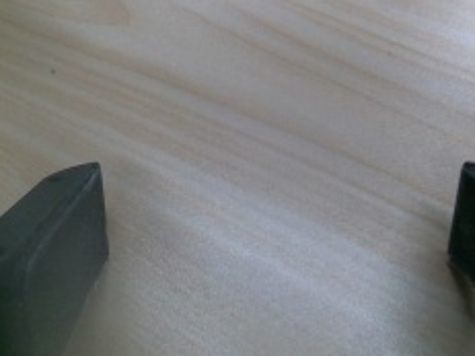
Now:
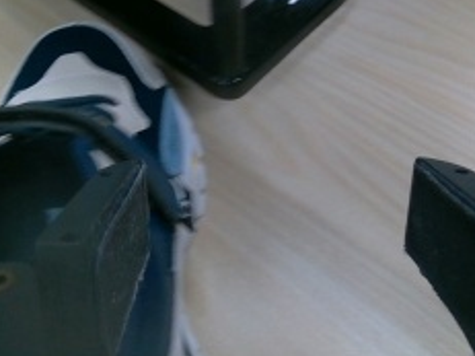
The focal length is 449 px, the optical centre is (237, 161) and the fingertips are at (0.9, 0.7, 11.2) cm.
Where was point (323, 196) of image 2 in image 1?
[176, 45]
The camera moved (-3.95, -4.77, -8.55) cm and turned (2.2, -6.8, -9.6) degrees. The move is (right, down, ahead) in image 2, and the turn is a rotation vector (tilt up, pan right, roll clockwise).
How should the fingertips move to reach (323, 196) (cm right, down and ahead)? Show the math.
Same point in image 1: (176, 45)
Lens distortion: small
With the camera's turn undone = (176, 45) rotated by (-2.2, 6.8, 9.6) degrees = (248, 60)
Disparity in y = 60 - 196 = -136 px
Pixels from centre = 60 - 161 = -101 px
Depth = (focal length × move down - pixels from centre × move ahead) / disparity = (449 × (-4.77) - (-101) × (-8.55)) / (-136) = (-2141.73 - 863.55) / (-136) = -3005.28 / (-136) = 22.1 cm
Right of the camera = (x - centre x) × depth / focal length = (323 - 237) × 22.1 / 449 = 4.2 cm
Down from the camera = (y - centre y) × depth / focal length = (196 - 161) × 22.1 / 449 = 1.7 cm
Offset = (right, down, depth) - fingertips = (4.2, 1.7, 22.1) - (0.9, 0.7, 11.2) = (3.3, 1.0, 10.9) cm
Between the fingers? no
